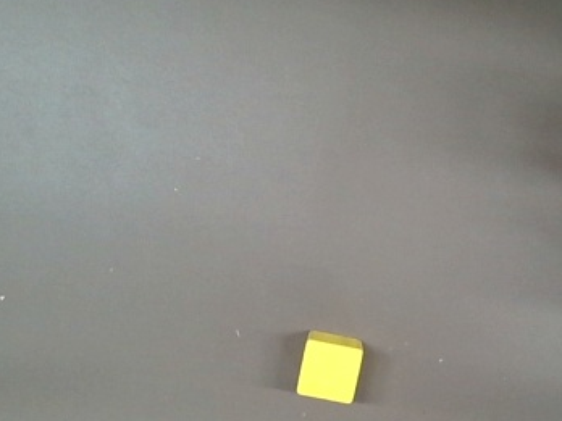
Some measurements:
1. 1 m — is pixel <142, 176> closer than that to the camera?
yes
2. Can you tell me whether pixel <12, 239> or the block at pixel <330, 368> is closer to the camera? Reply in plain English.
Out of pixel <12, 239> and the block at pixel <330, 368>, closest to the camera is the block at pixel <330, 368>.
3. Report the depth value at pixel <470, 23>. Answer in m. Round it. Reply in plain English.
In camera coordinates, pixel <470, 23> has a depth of 0.57 m.
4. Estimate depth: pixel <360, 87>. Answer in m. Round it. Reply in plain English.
The camera sees pixel <360, 87> at a depth of 0.58 m.
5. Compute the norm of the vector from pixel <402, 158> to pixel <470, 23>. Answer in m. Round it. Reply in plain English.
The vector from pixel <402, 158> to pixel <470, 23> has a length of 0.14 m.
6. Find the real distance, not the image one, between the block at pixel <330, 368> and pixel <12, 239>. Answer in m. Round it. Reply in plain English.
Pixel <12, 239> lies at a distance from the block at pixel <330, 368> of about 0.32 m.
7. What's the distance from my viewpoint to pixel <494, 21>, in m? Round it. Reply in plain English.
The camera's distance to pixel <494, 21> comes out to 0.56 m.
